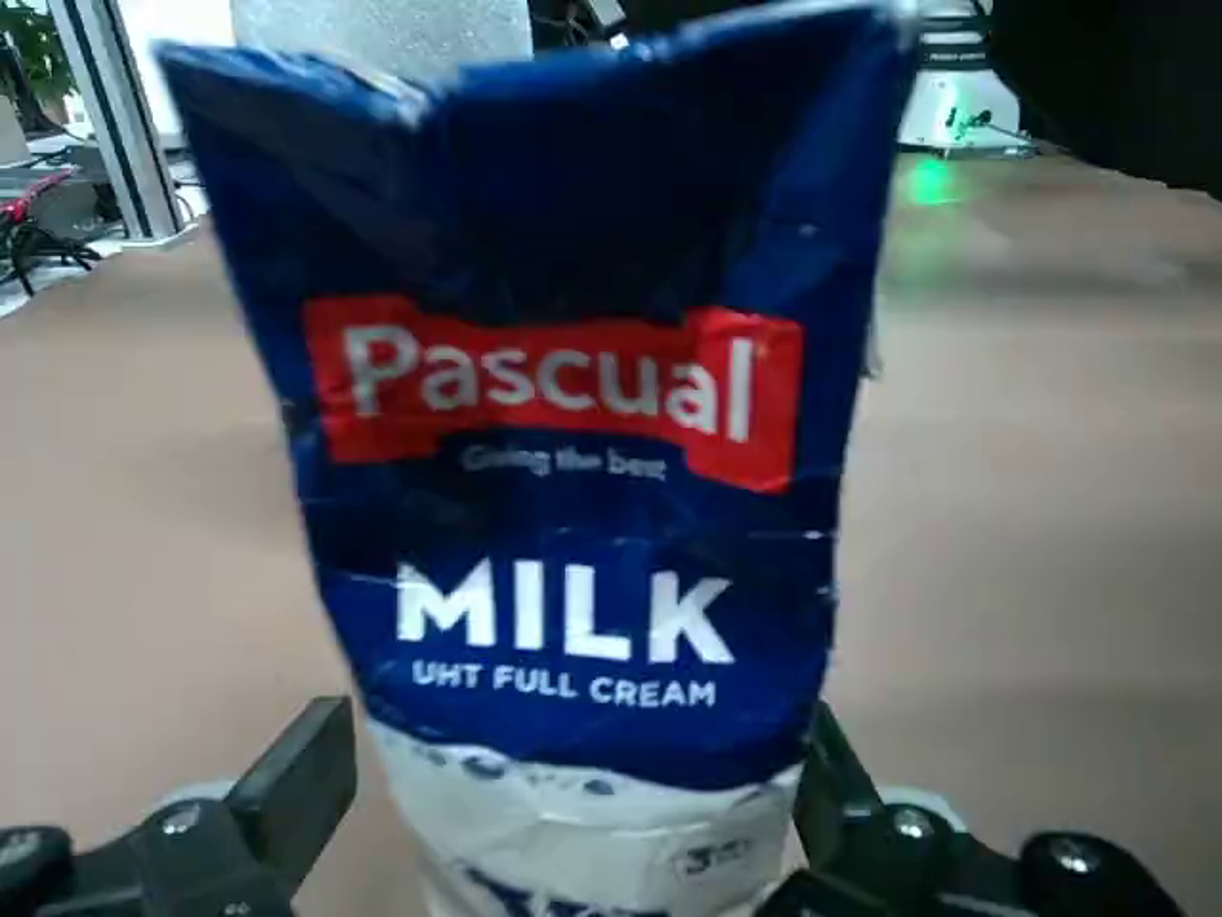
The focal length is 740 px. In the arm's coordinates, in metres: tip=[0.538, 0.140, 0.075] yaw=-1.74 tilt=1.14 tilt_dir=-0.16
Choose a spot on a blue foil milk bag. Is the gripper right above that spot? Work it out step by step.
Blue foil milk bag: at (558, 291)
Spot straight below the gripper: (592, 899)
Error right in the image ≈ 0.006 m, ignoring height (the point only appears left of the landing spot because of the viewpoint)
Error up in the image ≈ -0.029 m, ignoring height (the point only appears above the landing spot because of the viewpoint)
Image right, in the arm's axes = (cos(yaw), sin(yaw)) = (cos(-1.74), sin(-1.74)) = (-0.168, -0.986)
Image up, in the arm's axes = (-sin(yaw), cos(yaw)) = (0.986, -0.168)
Move = error right · image right + error up · image up = 0.006 · (-0.168, -0.986) + (-0.029) · (0.986, -0.168) = (-0.030, -0.001) m
Target = tip + move = (0.538, 0.140) + (-0.030, -0.001) = (0.508, 0.139) m
Distance to move = √((-0.030)² + (-0.001)²) = 0.030 m
Lined up (within 0.02 m)? 0.030 ≥ 0.02, so no
